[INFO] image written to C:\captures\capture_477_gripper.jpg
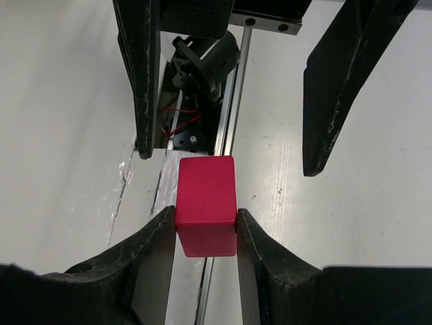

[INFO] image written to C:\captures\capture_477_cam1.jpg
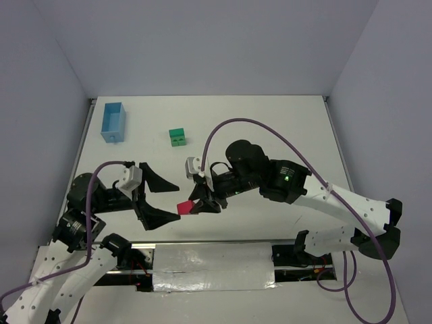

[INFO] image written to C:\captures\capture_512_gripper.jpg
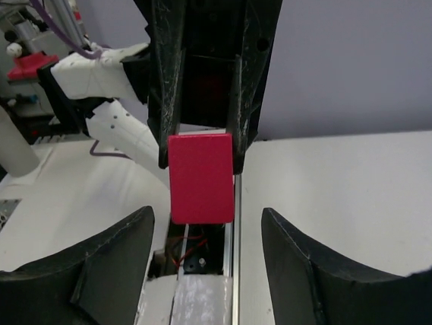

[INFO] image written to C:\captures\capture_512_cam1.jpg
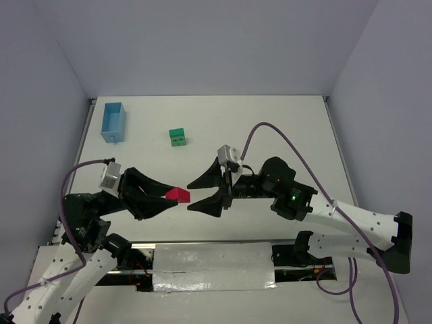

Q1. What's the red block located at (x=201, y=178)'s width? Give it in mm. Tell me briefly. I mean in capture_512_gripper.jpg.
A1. That'd be about 31 mm.

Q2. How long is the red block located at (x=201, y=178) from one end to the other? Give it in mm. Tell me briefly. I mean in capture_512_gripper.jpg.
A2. Best guess, 44 mm.

